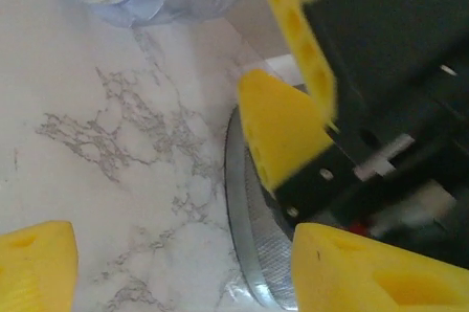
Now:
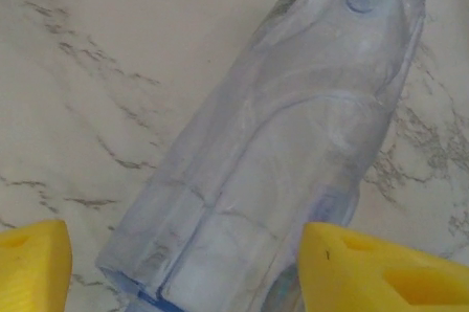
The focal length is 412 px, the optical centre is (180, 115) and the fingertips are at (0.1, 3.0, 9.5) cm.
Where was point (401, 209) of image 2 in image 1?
[125, 189]
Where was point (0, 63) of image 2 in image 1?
out of view
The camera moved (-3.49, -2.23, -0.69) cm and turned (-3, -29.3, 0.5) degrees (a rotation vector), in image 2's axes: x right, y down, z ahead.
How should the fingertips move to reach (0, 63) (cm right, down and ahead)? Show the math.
Same point in image 1: out of view, so can't triangulate
Depth ≈ 11.7 cm
Right of the camera = (x − centre x) × depth / focal length = (0 − 180) × 11.7 / 412 = -5.1 cm
Down from the camera = (y − centre y) × depth / focal length = (63 − 115) × 11.7 / 412 = -1.5 cm
From the fingertips = (right, down, depth) − fingertips = (-5.1, -1.5, 11.7) − (0.1, 3.0, 9.5) = (-5.2, -4.5, 2.2) cm
Between the fingers? no
